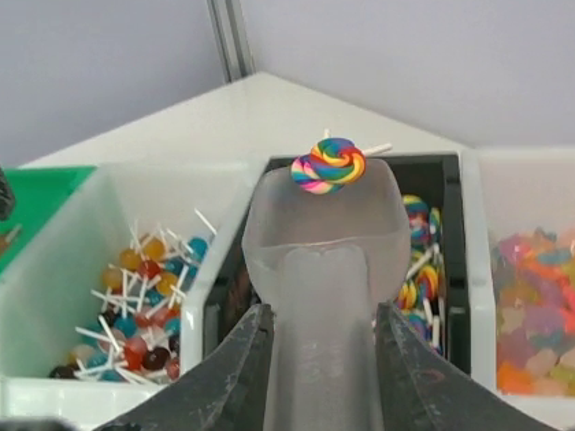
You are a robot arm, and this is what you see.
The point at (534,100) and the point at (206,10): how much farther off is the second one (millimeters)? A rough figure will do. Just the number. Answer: 296
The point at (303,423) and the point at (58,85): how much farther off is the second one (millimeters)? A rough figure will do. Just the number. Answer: 562
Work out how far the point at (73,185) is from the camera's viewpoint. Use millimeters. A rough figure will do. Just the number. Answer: 402
